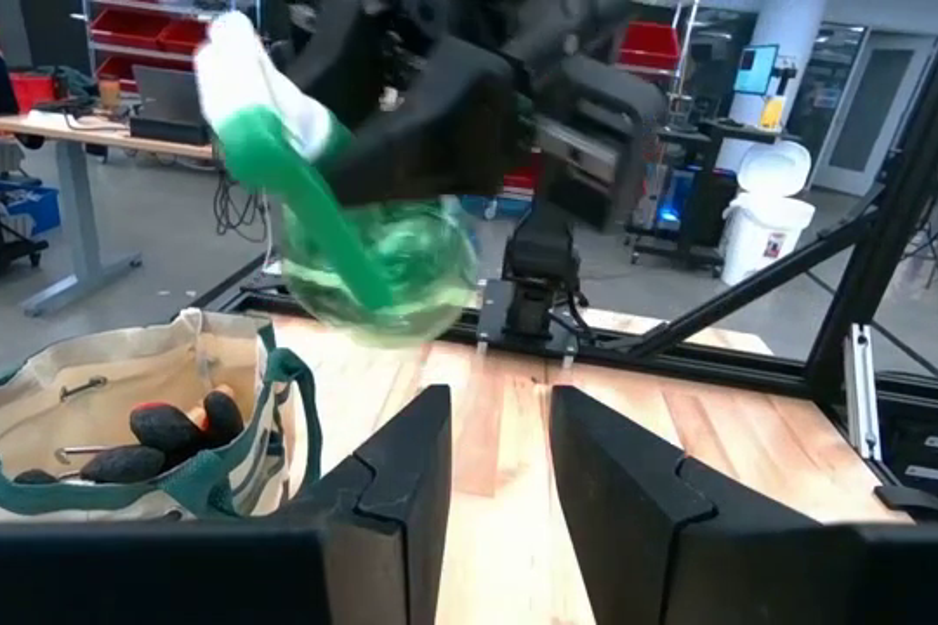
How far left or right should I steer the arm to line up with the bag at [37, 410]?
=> 25.0cm left
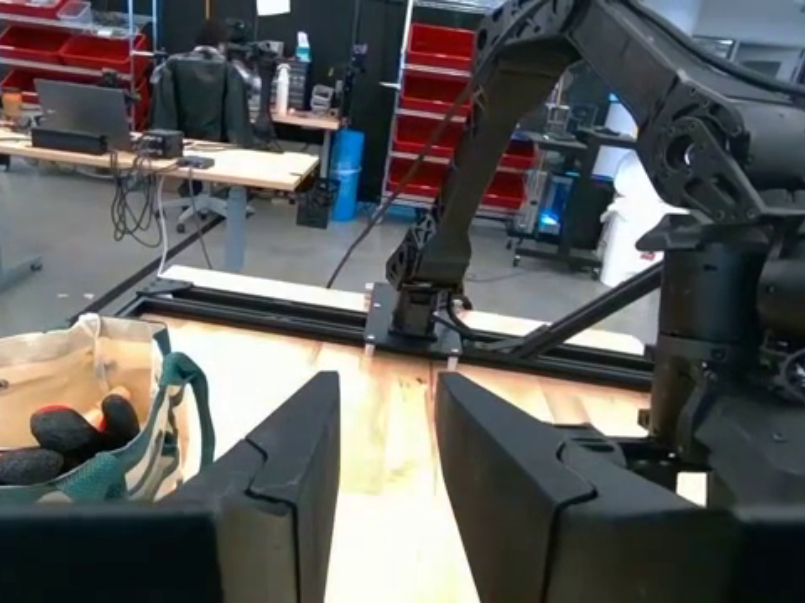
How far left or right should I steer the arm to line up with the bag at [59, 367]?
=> 21.3cm left
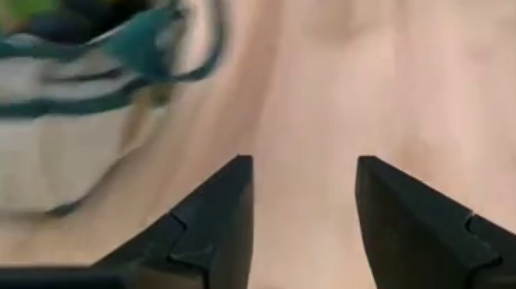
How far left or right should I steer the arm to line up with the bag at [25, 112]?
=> 12.3cm left
